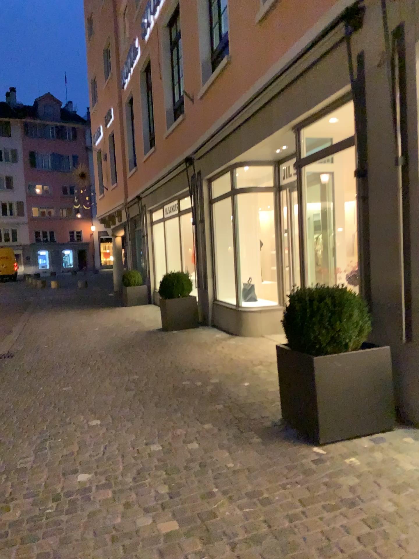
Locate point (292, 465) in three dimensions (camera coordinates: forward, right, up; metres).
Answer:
(2.83, 0.51, -1.17)

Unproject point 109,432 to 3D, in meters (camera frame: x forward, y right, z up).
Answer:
(3.59, -0.77, -1.23)

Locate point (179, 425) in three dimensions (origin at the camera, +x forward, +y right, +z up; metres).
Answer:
(3.62, -0.23, -1.19)

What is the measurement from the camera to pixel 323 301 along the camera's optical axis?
3.23m

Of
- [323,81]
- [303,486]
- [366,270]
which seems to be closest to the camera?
[303,486]

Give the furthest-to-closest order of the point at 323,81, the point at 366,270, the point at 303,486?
the point at 323,81
the point at 366,270
the point at 303,486

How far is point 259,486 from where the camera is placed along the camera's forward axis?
2.60 m

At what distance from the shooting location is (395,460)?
2.75 metres

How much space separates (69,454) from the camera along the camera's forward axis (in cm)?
326

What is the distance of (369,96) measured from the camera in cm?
352

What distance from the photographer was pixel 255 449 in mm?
3088

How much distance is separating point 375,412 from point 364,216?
1.47m

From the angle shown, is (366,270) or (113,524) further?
(366,270)

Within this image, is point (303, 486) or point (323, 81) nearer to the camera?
point (303, 486)

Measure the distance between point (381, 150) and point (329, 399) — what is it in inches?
72.4

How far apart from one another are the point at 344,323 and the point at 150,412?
184cm

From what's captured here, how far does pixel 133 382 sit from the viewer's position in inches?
195

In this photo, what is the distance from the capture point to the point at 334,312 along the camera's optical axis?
3207 mm

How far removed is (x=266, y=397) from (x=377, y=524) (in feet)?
6.40

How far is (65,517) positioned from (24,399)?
252 cm

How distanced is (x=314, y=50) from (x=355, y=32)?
2.17 feet

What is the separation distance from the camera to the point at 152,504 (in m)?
2.50
